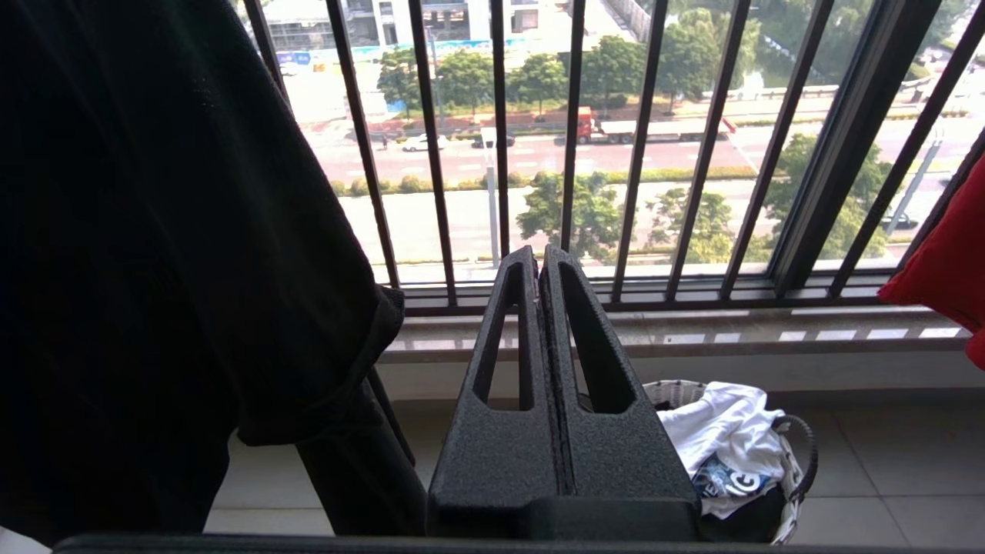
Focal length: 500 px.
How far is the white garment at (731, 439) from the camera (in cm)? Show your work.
Actual span ≈ 21.3 cm
Opposite edges: (707, 385), (757, 496)
Span in pixels = √((757 - 707)² + (496 - 385)²) = 122 px
Depth = focal length × actual span / span in pixels = 500 × 21.3 / 122 = 87.3 cm
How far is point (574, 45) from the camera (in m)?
0.86
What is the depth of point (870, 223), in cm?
107.3
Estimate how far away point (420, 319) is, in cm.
127.1
